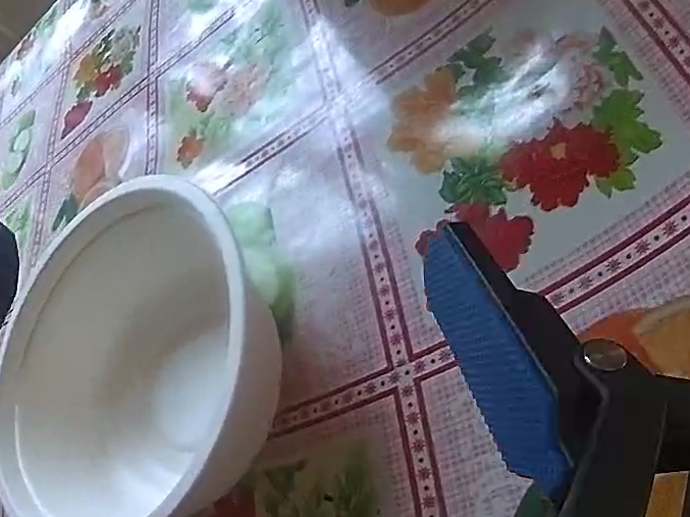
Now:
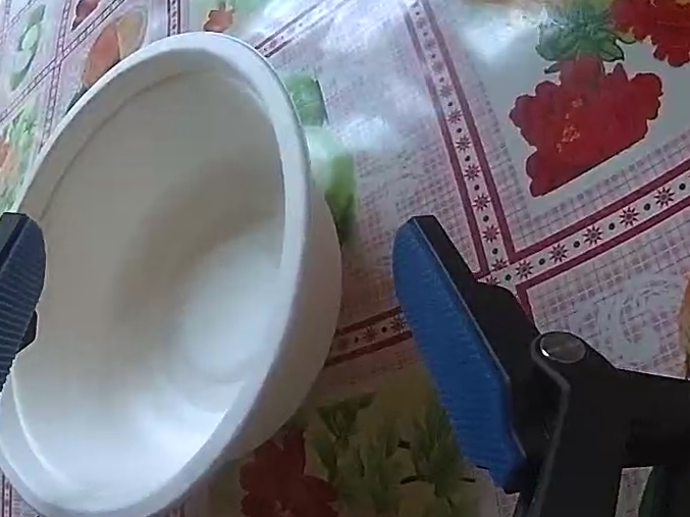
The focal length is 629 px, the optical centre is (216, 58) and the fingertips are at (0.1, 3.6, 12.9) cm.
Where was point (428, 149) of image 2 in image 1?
[352, 269]
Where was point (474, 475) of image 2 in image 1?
out of view
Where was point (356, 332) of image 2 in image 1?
[294, 412]
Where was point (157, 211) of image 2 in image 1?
[133, 314]
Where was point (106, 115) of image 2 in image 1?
[93, 237]
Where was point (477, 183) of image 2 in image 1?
[388, 298]
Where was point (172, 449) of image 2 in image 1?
[147, 499]
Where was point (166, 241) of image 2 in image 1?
[140, 341]
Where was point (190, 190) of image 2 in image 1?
[160, 298]
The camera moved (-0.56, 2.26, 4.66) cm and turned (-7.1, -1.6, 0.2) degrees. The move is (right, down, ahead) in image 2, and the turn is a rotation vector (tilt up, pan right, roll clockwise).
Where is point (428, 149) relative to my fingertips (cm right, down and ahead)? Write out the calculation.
Same point in image 1: (352, 269)
Lens distortion: significant, but it mostly cancels in the depth
Without the rotation = (352, 269) rotated by (7.1, 1.6, -0.2) degrees = (366, 186)
Disparity in x = 366 - 428 = -62 px
Pixels from centre = 366 - 216 = 150 px
Depth = (focal length * move right - pixels from centre * move ahead) / disparity = (629 * (-0.56) - 150 * 4.66) / (-62) = (-352.24 - 699) / (-62) = -1051.24 / (-62) = 17.0 cm
Right of the camera ≈ 6.0 cm
Down from the camera ≈ 2.6 cm
Offset = (right, down, depth) - fingertips = (6.0, 2.6, 17.0) - (0.1, 3.6, 12.9) = (5.9, -1.0, 4.1) cm
If I closed now, would that point be between the fingertips? no
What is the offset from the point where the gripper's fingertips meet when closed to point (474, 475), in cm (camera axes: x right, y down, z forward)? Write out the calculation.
Same point in image 1: out of view, so can't triangulate
Estimated depth ≈ 11.0 cm
Right of the camera ≈ 5.8 cm
Down from the camera ≈ 9.4 cm
Offset = (right, down, depth) - fingertips = (5.8, 9.4, 11.0) - (0.1, 3.6, 12.9) = (5.7, 5.8, -1.9) cm
If I closed now, would that point be between the fingertips? no
